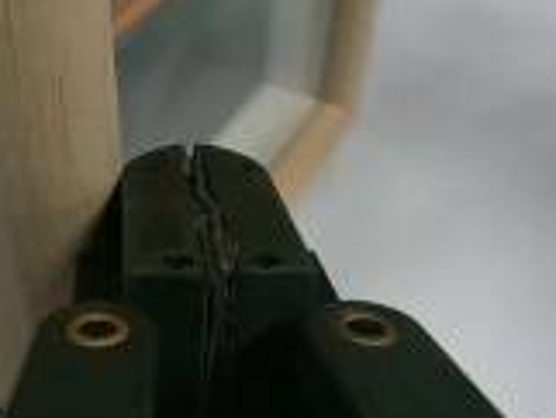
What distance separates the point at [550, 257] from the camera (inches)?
8.3
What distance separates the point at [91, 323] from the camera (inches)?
2.8
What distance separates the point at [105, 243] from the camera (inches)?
3.6
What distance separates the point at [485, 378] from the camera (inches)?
7.1
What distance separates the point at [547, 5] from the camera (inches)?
11.3
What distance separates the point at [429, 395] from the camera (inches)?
2.7
